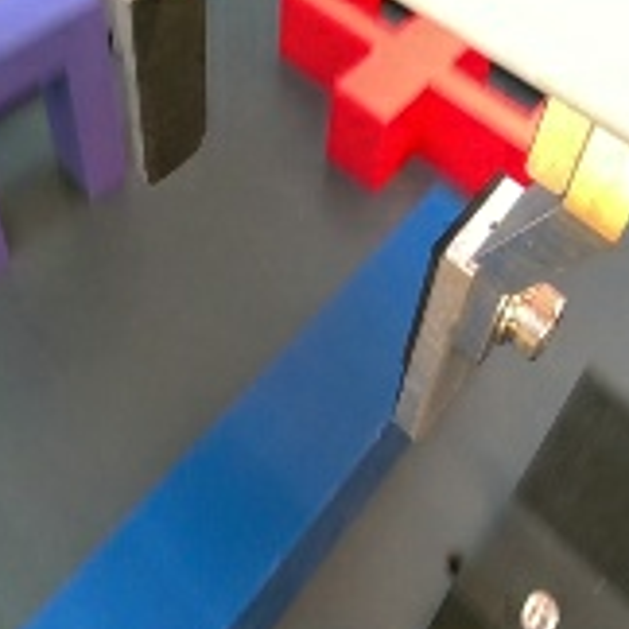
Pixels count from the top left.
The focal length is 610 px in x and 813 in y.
Question: Note to self: check how much farther point (394, 161) is from the camera than point (355, 382). [millimeters] Just the number.
Answer: 104

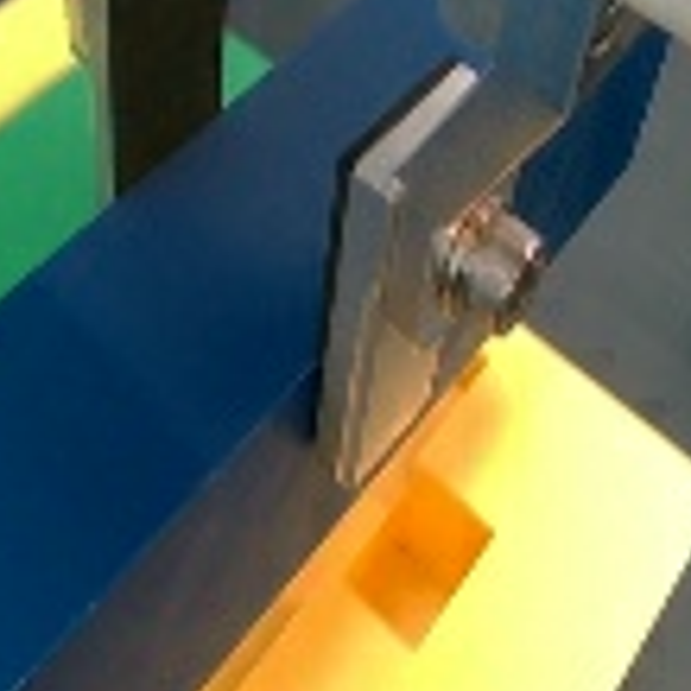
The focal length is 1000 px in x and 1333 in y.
Question: Note to self: check how much farther point (580, 320) is from the camera than point (256, 662). [millimeters] Just the number.
Answer: 146

